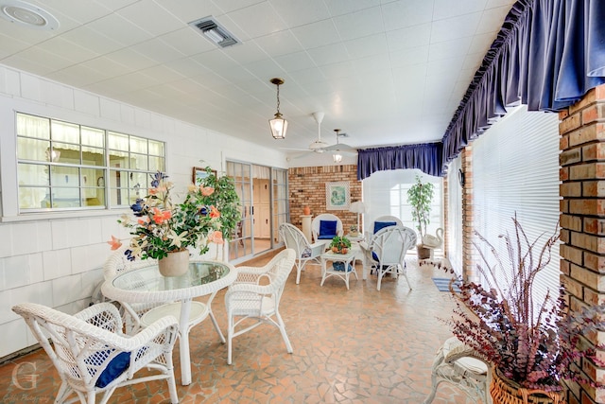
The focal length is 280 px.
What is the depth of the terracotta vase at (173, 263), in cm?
211.7
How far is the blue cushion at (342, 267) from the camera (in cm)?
447.3
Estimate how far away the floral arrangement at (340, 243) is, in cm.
434.8
